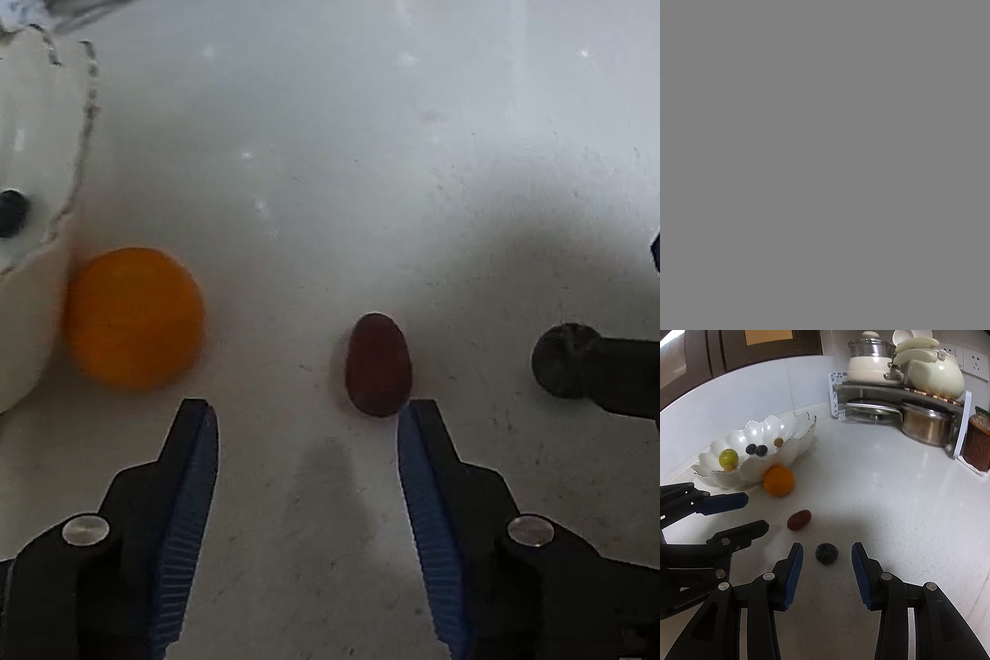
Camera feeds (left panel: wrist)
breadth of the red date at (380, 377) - 2.0 centimeters
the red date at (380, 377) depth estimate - 16.7 centimeters
